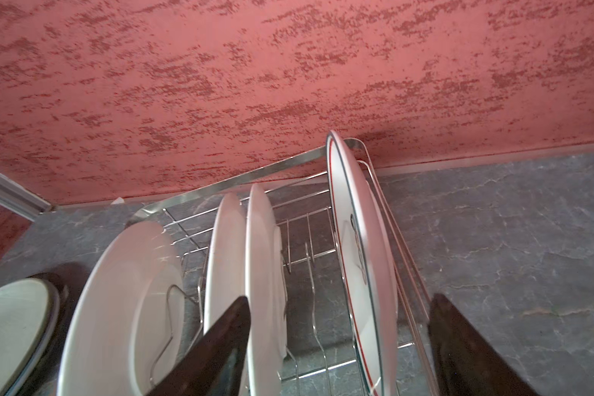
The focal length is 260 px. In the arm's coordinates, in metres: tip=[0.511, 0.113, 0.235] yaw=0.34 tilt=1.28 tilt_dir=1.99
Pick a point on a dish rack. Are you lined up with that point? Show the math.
Dish rack: pixel (321, 369)
Going straight down, the gripper lands at: (394, 394)
Gap right in the picture ≈ -0.071 m
Gap up in the picture ≈ 0.021 m
Picture right, in the arm's axes = (cos(yaw), sin(yaw)) = (cos(0.34), sin(0.34)) = (0.943, 0.333)
Picture up, in the arm's axes = (-sin(yaw), cos(yaw)) = (-0.333, 0.943)
Move = gap right × picture right + gap up × picture up = -0.071 × (0.943, 0.333) + 0.021 × (-0.333, 0.943) = (-0.074, -0.004) m
New position = tip + move = (0.511, 0.113) + (-0.074, -0.004) = (0.437, 0.109) m
Distance to move = √((-0.074)² + (-0.004)²) = 0.074 m
Lined up (within 0.02 m)? 0.074 ≥ 0.02, so no
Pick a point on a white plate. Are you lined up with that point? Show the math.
White plate: pixel (117, 337)
Going straight down, the gripper lands at: (394, 394)
Gap right in the picture ≈ -0.181 m
Gap up in the picture ≈ 0.022 m
Picture right, in the arm's axes = (cos(yaw), sin(yaw)) = (cos(0.34), sin(0.34)) = (0.943, 0.333)
Picture up, in the arm's axes = (-sin(yaw), cos(yaw)) = (-0.333, 0.943)
Move = gap right × picture right + gap up × picture up = -0.181 × (0.943, 0.333) + 0.022 × (-0.333, 0.943) = (-0.178, -0.040) m
New position = tip + move = (0.511, 0.113) + (-0.178, -0.040) = (0.333, 0.073) m
Distance to move = √((-0.178)² + (-0.040)²) = 0.182 m
Lined up (within 0.02 m)? 0.182 ≥ 0.02, so no
